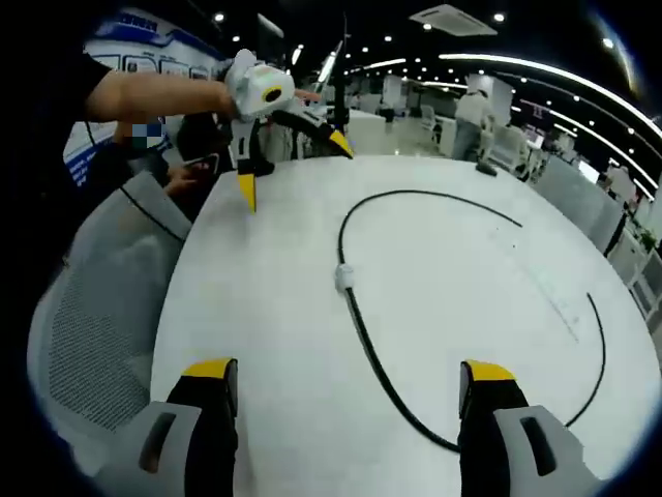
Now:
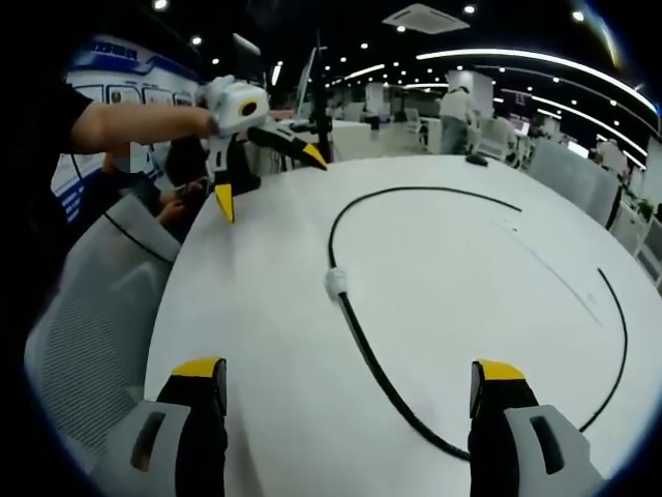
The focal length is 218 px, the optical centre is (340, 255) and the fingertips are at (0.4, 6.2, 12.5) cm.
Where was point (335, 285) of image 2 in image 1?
[342, 280]
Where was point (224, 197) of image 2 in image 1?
[247, 187]
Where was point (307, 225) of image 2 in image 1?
[318, 218]
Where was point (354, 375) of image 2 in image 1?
[355, 370]
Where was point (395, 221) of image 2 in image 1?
[402, 220]
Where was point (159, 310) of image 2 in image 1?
[169, 289]
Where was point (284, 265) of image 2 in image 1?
[296, 253]
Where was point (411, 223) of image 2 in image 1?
[416, 223]
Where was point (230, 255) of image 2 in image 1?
[243, 238]
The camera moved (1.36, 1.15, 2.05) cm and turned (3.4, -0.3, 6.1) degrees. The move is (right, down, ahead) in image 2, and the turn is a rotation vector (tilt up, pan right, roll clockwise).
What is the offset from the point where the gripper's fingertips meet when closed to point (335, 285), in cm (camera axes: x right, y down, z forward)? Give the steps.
In image 1: (342, 280)
Lens distortion: small
Corrected for the turn = (342, 280) rotated by (-3.4, 0.3, -6.1) degrees = (347, 293)
Shift in x = 347 - 335 = 12 px
Pixels from centre = 347 - 340 = 7 px
Depth = (focal length · move right - pixels from centre · move ahead) / shift = (218 · 1.36 - 7 · 2.05) / 12 = (296.48 - 14.35) / 12 = 282.13 / 12 = 23.5 cm
Right of the camera = (x - centre x) · depth / focal length = (335 - 340) · 23.5 / 218 = -0.5 cm
Down from the camera = (y - centre y) · depth / focal length = (285 - 255) · 23.5 / 218 = 3.2 cm
From the fingertips = (right, down, depth) - fingertips = (-0.5, 3.2, 23.5) - (0.4, 6.2, 12.5) = (-0.9, -3.0, 11.0) cm
Between the fingers? no
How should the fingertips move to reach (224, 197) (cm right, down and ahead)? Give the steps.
In image 1: (247, 187)
Lens distortion: too large to triangulate
Estimated depth ≈ 23.1 cm
Right of the camera ≈ -13.9 cm
Down from the camera ≈ -7.1 cm
From the fingertips = (right, down, depth) - fingertips = (-13.9, -7.1, 23.1) - (0.4, 6.2, 12.5) = (-14.3, -13.3, 10.6) cm
Between the fingers? no
